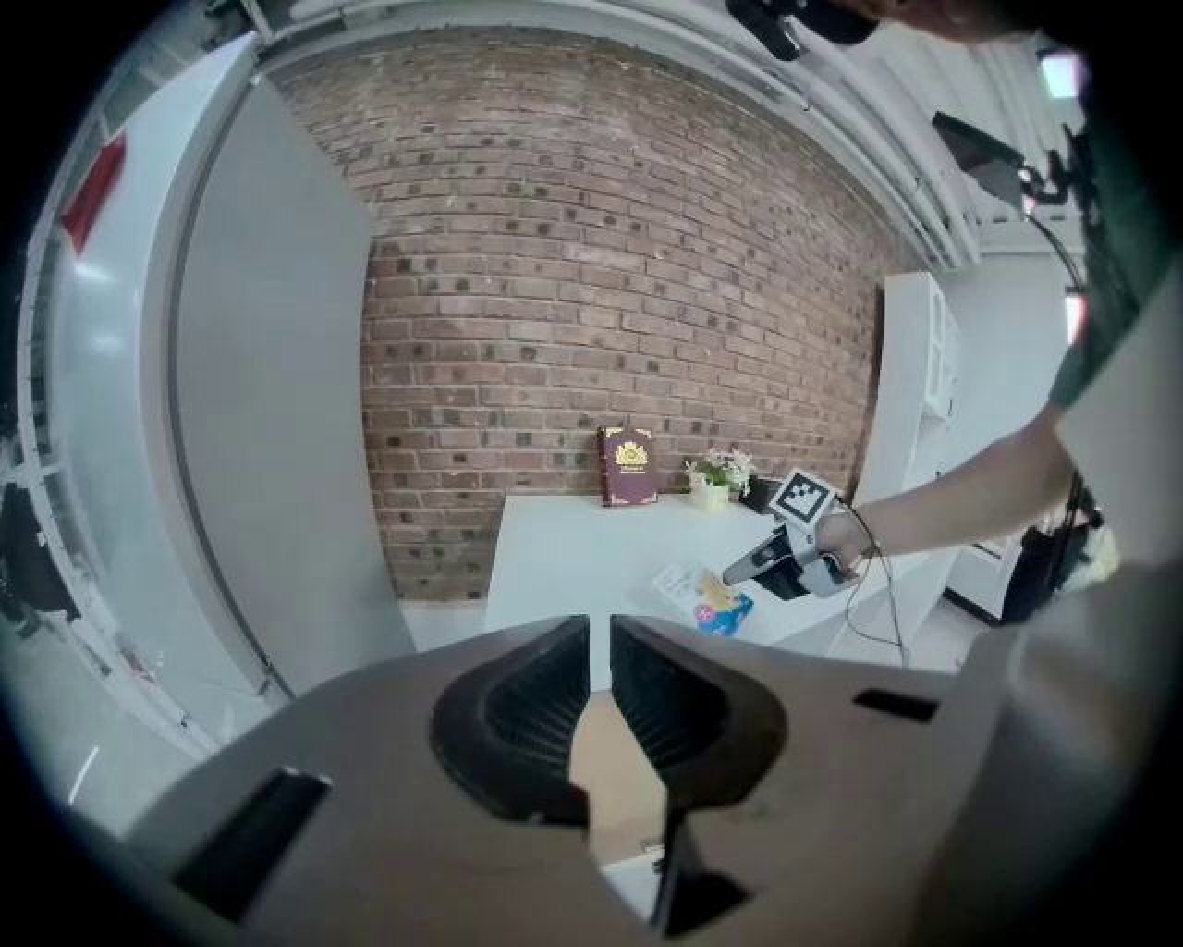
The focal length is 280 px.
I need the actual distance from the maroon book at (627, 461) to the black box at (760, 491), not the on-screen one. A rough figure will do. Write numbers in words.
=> Forty-four centimetres.
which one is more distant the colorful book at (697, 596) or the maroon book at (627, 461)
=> The maroon book.
